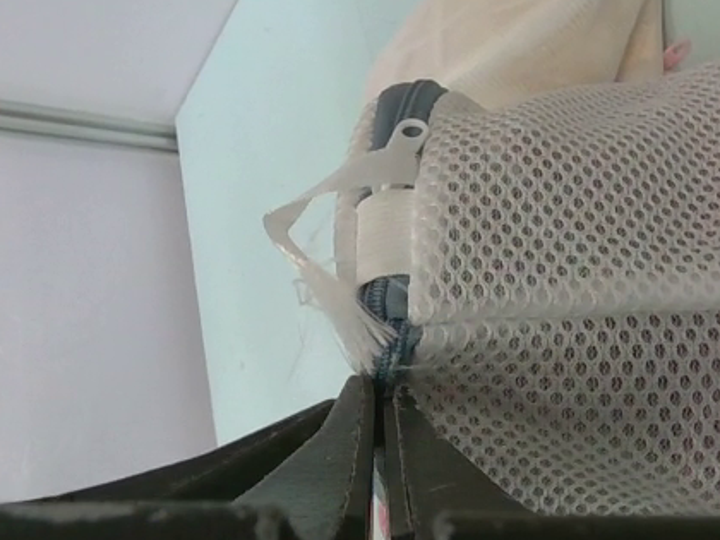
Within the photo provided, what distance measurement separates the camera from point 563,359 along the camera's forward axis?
0.450ft

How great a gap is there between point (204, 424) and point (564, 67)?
2.215ft

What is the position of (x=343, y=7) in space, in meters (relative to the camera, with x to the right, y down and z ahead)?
(-0.013, -0.213, 0.563)

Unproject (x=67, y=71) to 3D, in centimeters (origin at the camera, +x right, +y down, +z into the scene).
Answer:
(-33.6, -22.8, 80.2)

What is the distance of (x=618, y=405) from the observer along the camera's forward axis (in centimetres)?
13.8

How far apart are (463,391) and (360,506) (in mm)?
64

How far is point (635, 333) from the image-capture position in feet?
0.450

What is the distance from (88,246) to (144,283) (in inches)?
3.20

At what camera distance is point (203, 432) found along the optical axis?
0.831 metres

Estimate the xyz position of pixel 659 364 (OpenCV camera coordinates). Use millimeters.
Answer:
(63, 20, 137)

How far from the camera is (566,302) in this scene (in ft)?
0.445

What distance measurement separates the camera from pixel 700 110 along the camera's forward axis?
0.164 meters

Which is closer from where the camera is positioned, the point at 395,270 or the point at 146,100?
the point at 395,270

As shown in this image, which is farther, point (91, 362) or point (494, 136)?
point (91, 362)

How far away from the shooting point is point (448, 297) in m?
0.134

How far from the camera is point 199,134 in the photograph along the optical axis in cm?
84.4

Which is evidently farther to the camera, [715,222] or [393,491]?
[715,222]

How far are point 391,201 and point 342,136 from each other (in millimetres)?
412

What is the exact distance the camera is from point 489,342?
0.448ft

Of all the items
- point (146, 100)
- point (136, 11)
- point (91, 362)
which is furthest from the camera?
point (146, 100)

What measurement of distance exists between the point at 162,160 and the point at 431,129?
2.800ft

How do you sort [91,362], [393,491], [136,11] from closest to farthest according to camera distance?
[393,491] < [136,11] < [91,362]

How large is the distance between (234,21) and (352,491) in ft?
2.459
